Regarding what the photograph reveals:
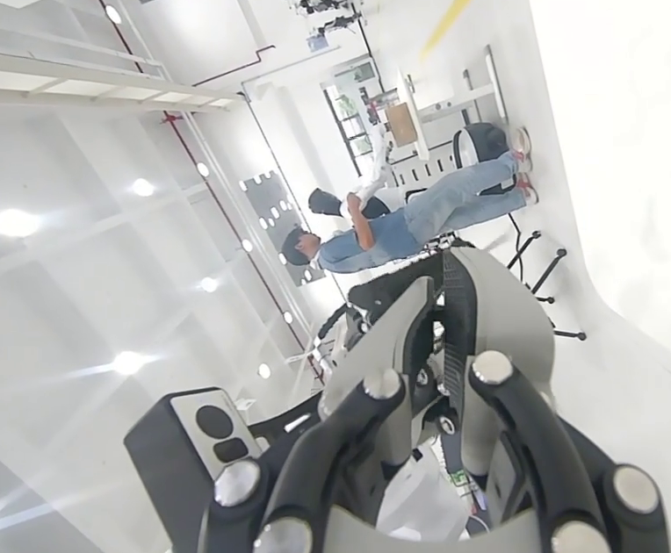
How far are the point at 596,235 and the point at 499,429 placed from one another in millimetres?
366

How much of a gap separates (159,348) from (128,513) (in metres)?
1.649

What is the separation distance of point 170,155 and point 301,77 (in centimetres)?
233.7

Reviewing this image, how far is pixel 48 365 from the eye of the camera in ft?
14.473

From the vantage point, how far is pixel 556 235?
220.1 cm

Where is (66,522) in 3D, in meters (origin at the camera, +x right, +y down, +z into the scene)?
(-2.162, 2.097, 4.050)

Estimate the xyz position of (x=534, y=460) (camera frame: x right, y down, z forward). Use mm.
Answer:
(35, 33, 62)

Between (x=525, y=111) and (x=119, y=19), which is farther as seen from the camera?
(x=119, y=19)

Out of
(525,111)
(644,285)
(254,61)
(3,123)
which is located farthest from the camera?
(254,61)

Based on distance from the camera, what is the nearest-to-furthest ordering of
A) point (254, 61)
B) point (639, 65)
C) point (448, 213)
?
point (639, 65) < point (448, 213) < point (254, 61)

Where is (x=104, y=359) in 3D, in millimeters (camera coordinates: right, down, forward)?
(-2232, 851, 4769)

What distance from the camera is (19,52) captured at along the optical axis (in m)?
5.202

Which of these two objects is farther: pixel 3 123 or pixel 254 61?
pixel 254 61

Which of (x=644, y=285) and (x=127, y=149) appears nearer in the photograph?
(x=644, y=285)

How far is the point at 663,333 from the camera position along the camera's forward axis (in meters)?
0.277

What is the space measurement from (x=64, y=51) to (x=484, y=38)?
5.398 m

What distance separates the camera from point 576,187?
361 millimetres

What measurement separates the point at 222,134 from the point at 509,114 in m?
5.773

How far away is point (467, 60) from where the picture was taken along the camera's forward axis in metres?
2.680

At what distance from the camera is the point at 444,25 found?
2.933 meters

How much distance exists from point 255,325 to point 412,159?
4022 millimetres

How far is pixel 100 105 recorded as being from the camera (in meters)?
5.999

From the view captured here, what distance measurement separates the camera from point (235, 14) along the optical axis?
20.665 ft
